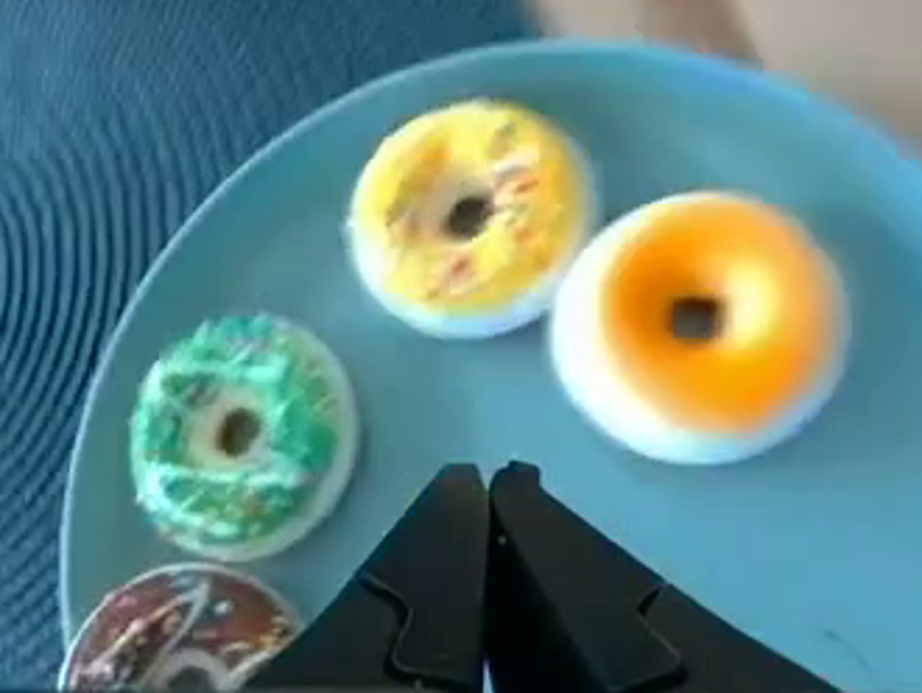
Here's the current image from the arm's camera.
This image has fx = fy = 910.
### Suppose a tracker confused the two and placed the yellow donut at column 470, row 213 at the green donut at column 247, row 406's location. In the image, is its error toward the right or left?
left

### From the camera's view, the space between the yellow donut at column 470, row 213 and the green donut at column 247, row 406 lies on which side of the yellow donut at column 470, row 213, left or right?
left

